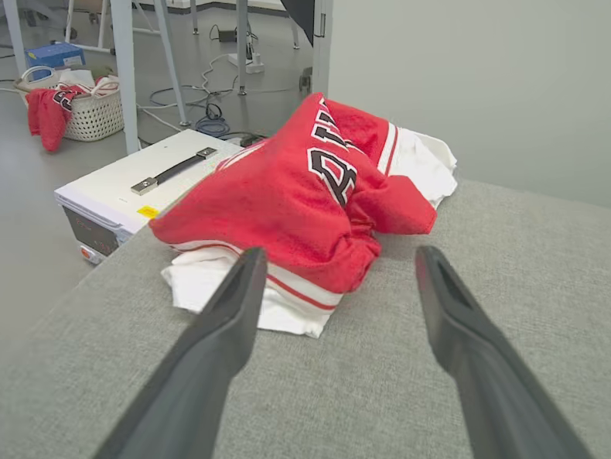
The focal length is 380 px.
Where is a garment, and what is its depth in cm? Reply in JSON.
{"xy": [49, 101], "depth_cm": 103.2}
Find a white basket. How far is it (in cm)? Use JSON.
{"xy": [97, 118], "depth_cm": 112.2}
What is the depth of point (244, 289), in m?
0.087
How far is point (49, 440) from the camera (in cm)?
19.0
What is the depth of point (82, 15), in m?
2.167
